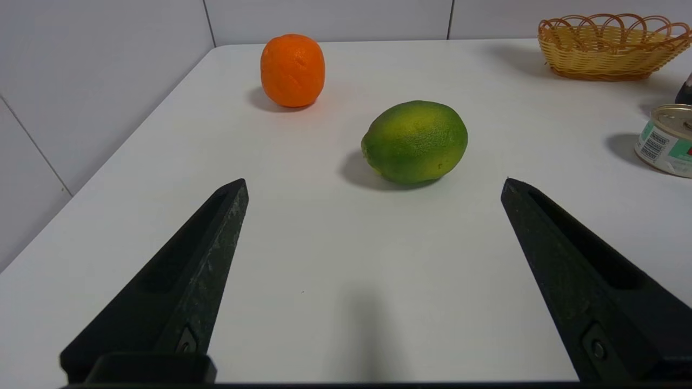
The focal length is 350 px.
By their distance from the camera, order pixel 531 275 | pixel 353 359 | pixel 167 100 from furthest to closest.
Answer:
pixel 167 100
pixel 531 275
pixel 353 359

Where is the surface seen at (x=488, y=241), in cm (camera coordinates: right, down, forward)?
(10.5, 3.2, 25.4)

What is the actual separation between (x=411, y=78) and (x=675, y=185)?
0.30 meters

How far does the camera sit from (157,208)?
293 mm

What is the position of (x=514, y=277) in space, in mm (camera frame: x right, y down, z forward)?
(113, 54, 230)

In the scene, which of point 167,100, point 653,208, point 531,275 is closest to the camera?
point 531,275

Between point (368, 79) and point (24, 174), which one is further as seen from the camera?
point (368, 79)

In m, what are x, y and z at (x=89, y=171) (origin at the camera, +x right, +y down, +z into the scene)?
(-0.260, -0.026, 0.350)

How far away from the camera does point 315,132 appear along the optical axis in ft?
1.23

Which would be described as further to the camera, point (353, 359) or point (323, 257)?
point (323, 257)

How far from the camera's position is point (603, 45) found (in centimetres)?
44.1

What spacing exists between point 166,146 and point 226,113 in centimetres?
8.1

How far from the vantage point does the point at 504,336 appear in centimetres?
20.0

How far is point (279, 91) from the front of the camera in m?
0.39

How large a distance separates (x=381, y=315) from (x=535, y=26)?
589 mm

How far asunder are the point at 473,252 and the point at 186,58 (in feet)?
1.66

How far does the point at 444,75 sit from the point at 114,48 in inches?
15.70

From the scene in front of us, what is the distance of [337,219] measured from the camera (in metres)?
0.28

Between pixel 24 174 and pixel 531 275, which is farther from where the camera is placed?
pixel 24 174

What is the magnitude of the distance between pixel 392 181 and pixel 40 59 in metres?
0.32

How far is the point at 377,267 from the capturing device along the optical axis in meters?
0.24

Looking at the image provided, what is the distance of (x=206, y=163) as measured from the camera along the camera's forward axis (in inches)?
13.32

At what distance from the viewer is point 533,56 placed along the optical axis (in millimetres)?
515
